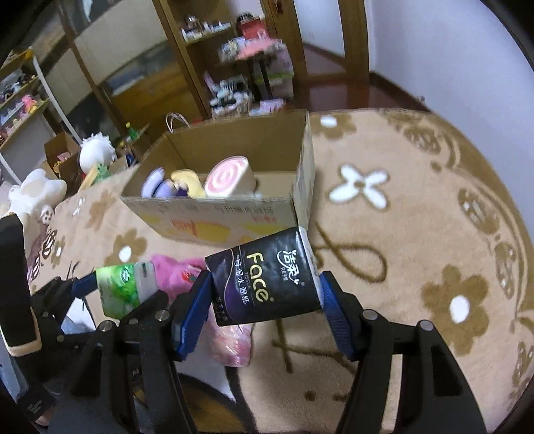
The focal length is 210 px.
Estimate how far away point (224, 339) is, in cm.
19.3
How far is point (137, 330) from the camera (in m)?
0.07
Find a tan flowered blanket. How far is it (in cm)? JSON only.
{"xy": [416, 226], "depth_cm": 21.6}
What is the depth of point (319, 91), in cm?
149.0
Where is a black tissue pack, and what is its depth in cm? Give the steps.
Pixel: (267, 277)
Edges: (254, 240), (272, 319)
Span in pixels = √((272 − 254)² + (319 − 240)²) = 81 px
Actual span ≈ 4.4 cm
Distance = focal length × actual span / span in pixels = 210 × 4.4 / 81 = 11.4 cm
